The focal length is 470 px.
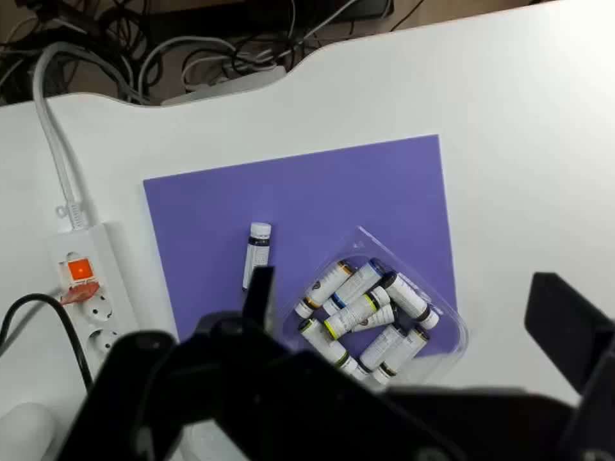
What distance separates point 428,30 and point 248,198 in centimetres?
26.0

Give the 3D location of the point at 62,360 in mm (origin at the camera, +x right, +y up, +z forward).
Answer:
(-285, -151, 553)

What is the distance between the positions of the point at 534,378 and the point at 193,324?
0.420m

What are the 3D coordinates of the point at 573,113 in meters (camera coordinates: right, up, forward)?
(0.292, 0.128, 0.510)

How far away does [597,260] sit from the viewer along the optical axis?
1.795ft

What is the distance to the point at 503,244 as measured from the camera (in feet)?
1.768

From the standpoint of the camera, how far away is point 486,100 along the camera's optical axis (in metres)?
0.505

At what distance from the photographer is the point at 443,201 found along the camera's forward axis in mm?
526

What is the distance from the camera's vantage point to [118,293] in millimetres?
519

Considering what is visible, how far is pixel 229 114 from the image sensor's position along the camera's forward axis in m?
0.501

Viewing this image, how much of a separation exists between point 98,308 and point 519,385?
19.86 inches

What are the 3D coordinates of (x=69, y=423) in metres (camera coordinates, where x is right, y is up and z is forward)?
(-0.286, -0.233, 0.571)

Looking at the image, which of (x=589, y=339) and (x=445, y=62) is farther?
(x=445, y=62)

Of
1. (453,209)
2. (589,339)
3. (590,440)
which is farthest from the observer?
(453,209)

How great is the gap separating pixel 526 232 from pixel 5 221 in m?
0.580

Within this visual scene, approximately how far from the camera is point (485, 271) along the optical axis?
0.545 metres

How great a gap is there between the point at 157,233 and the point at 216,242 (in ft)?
0.214

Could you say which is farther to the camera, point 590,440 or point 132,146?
point 132,146

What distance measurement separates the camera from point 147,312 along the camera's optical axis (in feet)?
1.786

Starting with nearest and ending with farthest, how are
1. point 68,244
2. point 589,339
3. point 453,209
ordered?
point 589,339 < point 68,244 < point 453,209

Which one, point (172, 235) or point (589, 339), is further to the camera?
point (172, 235)

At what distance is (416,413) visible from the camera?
85 mm

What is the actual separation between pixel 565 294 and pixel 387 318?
0.396m
